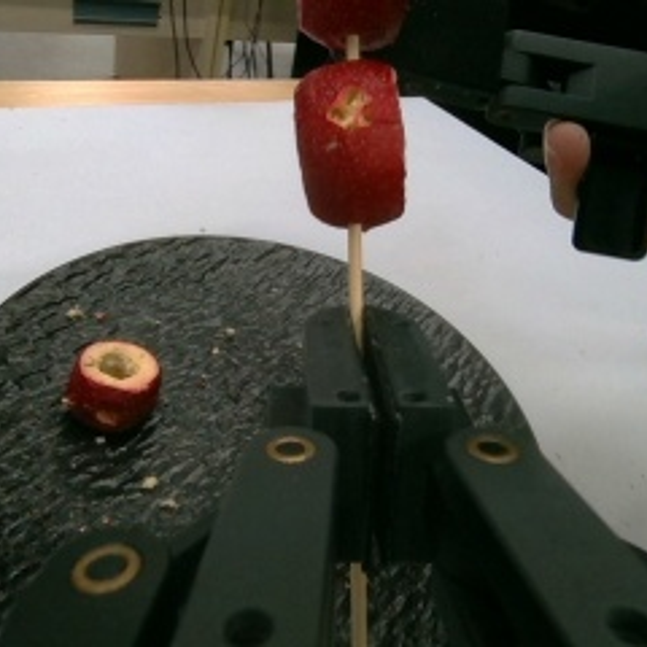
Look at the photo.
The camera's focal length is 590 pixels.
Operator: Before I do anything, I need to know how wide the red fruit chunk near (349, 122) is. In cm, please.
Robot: approximately 1.6 centimetres
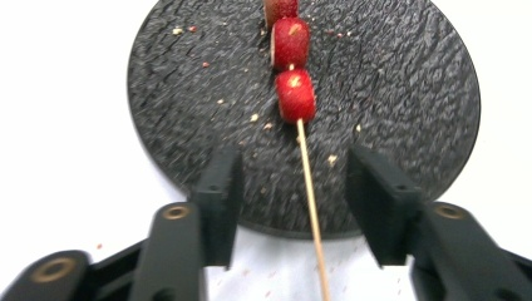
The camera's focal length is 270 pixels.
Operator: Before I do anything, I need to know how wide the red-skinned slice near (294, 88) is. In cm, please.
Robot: approximately 1.8 centimetres
